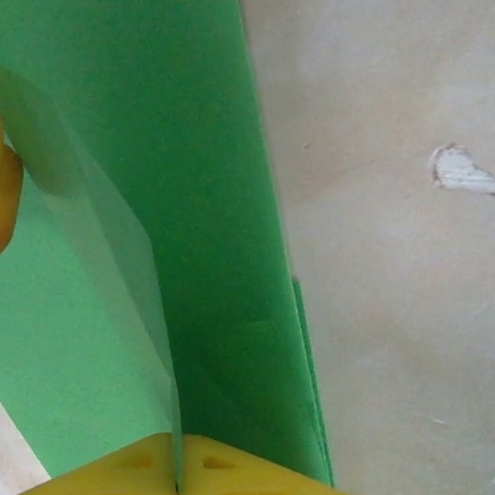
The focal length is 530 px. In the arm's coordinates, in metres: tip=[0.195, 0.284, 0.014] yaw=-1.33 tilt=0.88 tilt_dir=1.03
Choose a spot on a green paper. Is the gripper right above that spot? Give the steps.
Green paper: at (124, 29)
Spot straight below the gripper: (197, 456)
Error right in the image ≈ -0.013 m
Error up in the image ≈ 0.088 m
Image right, in the arm's axes = (cos(yaw), sin(yaw)) = (cos(-1.33), sin(-1.33)) = (0.238, -0.971)
Image up, in the arm's axes = (-sin(yaw), cos(yaw)) = (0.971, 0.238)
Move = error right × image right + error up × image up = -0.013 × (0.238, -0.971) + 0.088 × (0.971, 0.238) = (0.082, 0.034) m
Goal = tip + move = (0.195, 0.284) + (0.082, 0.034) = (0.277, 0.318) m
Length of the move = √(0.082² + 0.034²) = 0.089 m
Lined up (within 0.02 m)? 0.089 ≥ 0.02, so no
